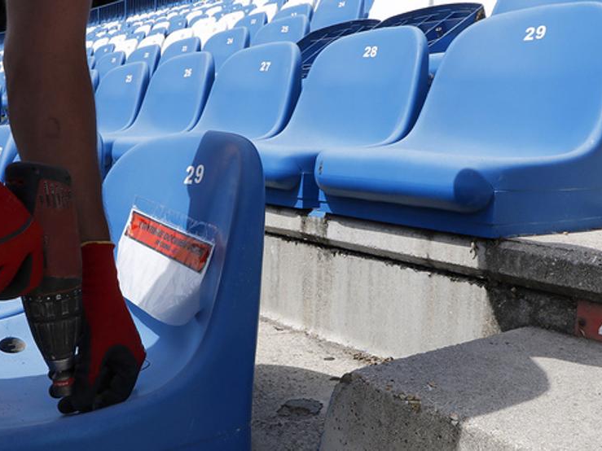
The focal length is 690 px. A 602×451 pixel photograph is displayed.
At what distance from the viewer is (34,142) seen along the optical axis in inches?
31.8

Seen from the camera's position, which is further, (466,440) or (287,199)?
(287,199)

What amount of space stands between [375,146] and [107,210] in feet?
2.44

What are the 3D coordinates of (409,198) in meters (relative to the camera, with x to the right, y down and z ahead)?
(0.20, -0.05, 1.28)

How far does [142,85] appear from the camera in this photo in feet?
11.8

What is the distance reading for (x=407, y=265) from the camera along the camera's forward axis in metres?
1.37

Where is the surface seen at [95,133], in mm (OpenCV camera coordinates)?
(-260, -117, 861)

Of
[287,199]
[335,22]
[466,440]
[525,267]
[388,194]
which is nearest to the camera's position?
[466,440]

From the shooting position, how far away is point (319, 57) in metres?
2.19

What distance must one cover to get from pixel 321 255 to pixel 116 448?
904mm

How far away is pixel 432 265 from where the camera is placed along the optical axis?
1.32 m

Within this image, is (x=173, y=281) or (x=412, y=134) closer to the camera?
(x=173, y=281)

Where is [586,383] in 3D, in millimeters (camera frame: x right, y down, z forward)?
(351, 195, 864)

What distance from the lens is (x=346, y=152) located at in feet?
4.72

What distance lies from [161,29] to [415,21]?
20.3 ft

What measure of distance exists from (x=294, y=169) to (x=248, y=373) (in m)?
0.82

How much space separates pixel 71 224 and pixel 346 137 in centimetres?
132

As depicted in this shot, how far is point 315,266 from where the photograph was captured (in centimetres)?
159

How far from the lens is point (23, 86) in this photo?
819mm

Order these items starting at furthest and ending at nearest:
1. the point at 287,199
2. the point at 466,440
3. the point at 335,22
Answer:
the point at 335,22 > the point at 287,199 > the point at 466,440

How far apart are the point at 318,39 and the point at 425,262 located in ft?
7.56

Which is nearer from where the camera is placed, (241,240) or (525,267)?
(241,240)

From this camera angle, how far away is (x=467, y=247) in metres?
1.24
